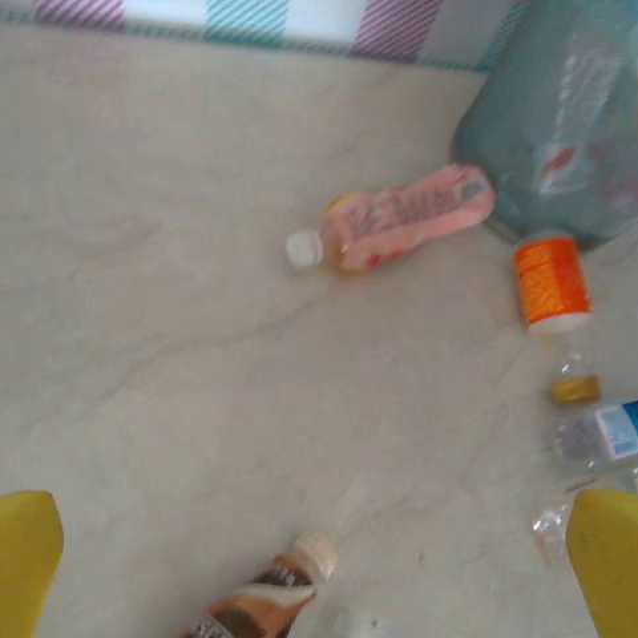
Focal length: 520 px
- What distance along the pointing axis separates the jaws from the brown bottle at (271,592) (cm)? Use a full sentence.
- The brown bottle at (271,592) lies ahead of the gripper tips, along the gripper axis, by 15.7 centimeters.
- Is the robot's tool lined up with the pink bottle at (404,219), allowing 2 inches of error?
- no
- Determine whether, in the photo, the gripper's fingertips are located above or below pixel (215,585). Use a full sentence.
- In the photo, the gripper's fingertips are above pixel (215,585).
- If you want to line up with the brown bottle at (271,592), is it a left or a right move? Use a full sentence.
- Compared with the jaws, the brown bottle at (271,592) is off to the left.
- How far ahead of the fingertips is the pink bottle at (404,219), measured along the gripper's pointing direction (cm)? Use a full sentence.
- The axial distance from the jaws to the pink bottle at (404,219) is 38.0 centimeters.
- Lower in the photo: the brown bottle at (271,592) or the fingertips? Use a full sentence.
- In the photo, the brown bottle at (271,592) appears lower than the fingertips.
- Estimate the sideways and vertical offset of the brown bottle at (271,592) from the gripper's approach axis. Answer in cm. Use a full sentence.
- To center the brown bottle at (271,592) on the tool axis, the gripper moves 2.5 centimeters left and 23.2 centimeters down.
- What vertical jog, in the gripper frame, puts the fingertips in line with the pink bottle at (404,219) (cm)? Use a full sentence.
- The gripper's vertical error to the pink bottle at (404,219), expressed in its own frame, is 4.8 centimeters down.
